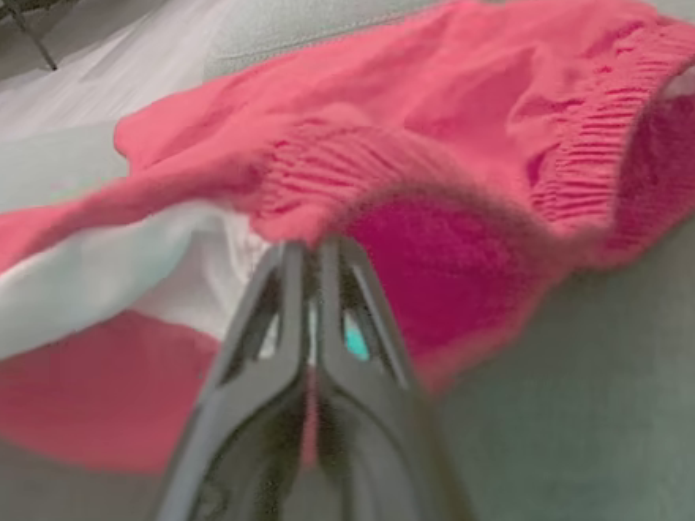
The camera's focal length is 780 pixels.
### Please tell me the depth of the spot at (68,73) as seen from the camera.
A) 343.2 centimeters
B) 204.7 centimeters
B) 204.7 centimeters

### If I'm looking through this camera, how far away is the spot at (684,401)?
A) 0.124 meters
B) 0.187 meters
B) 0.187 meters

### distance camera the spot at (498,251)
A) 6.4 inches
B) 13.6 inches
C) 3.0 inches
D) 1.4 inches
A) 6.4 inches

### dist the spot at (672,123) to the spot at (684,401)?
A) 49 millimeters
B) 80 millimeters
B) 80 millimeters

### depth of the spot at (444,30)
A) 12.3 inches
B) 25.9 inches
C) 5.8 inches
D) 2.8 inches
A) 12.3 inches

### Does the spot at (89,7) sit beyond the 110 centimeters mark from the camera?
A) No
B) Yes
B) Yes

